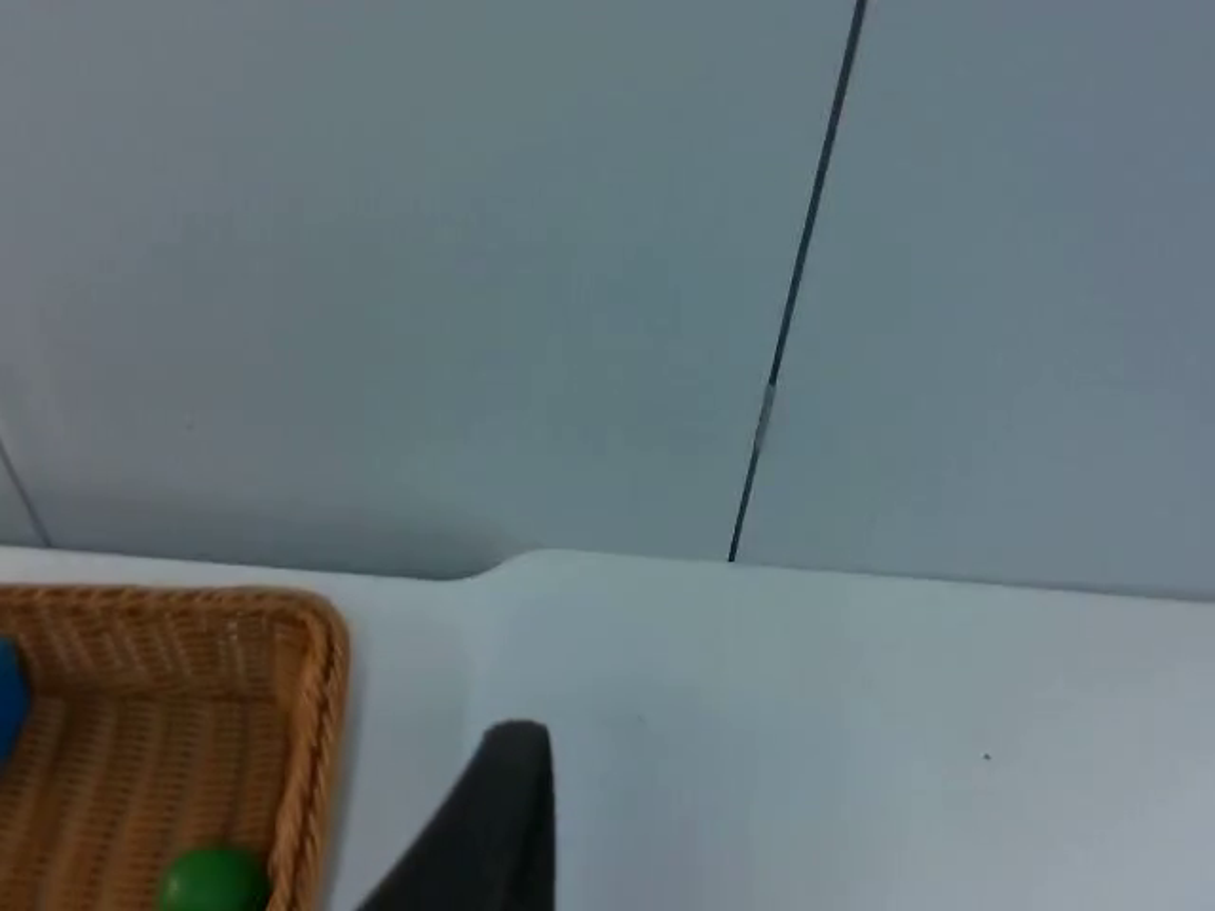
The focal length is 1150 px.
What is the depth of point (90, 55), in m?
0.441
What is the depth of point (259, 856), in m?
0.520
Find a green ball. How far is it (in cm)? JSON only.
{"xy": [211, 883], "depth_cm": 47.9}
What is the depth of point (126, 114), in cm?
46.1
